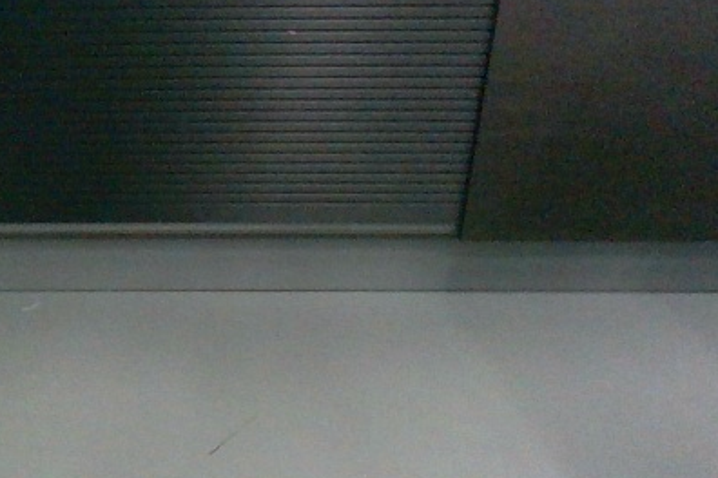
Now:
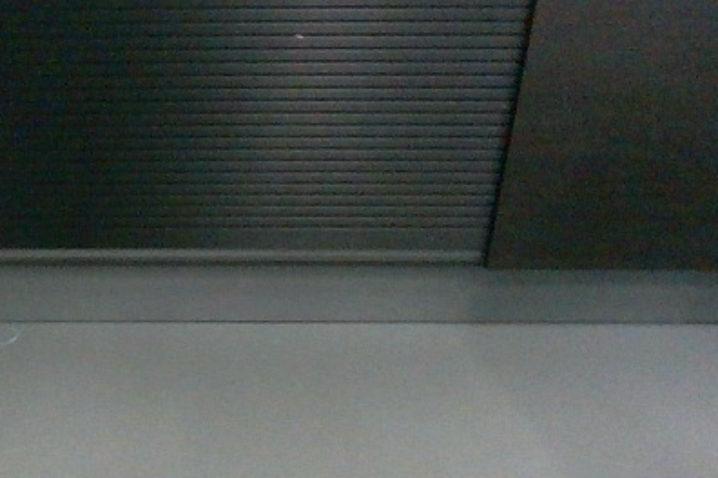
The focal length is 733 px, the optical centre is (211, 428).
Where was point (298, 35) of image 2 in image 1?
[290, 30]
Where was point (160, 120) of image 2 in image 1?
[160, 111]
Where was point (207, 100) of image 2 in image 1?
[204, 92]
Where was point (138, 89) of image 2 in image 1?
[140, 82]
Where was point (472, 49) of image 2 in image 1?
[451, 44]
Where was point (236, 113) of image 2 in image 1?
[231, 104]
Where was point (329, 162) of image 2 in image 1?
[318, 150]
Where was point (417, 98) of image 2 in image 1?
[401, 90]
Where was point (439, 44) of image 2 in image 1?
[420, 39]
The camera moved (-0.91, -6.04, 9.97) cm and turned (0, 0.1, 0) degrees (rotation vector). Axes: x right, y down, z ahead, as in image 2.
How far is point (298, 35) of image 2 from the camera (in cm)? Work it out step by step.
Same point in image 1: (290, 30)
Lens distortion: small
With the camera's turn undone = (290, 30) rotated by (0, -0.1, 0) degrees = (289, 30)
Disparity in x = 289 - 298 = -9 px, too small to triangulate
Depth by eye ≈ 136.2 cm
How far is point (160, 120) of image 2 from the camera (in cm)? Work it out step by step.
Same point in image 1: (160, 111)
Lens distortion: small
With the camera's turn undone = (160, 111) rotated by (0, -0.1, 0) degrees = (159, 111)
Disparity in y = 111 - 120 = -9 px, too small to triangulate
Depth by eye ≈ 143.8 cm
